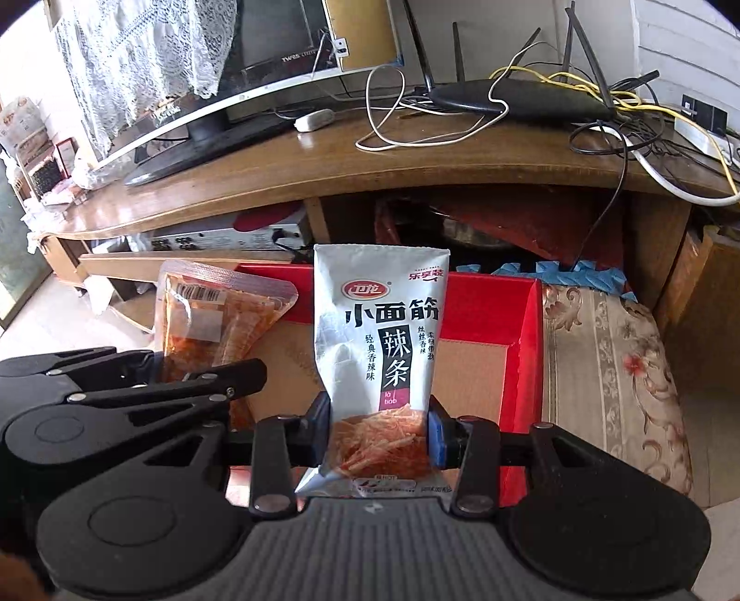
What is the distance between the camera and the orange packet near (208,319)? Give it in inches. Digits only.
6.8
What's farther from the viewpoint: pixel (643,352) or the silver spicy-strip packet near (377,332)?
pixel (643,352)
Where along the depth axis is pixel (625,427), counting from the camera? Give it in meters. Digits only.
0.199
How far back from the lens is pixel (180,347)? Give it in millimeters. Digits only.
163
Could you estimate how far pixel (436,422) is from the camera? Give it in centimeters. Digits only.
10.7
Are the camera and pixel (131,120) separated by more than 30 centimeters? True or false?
True.
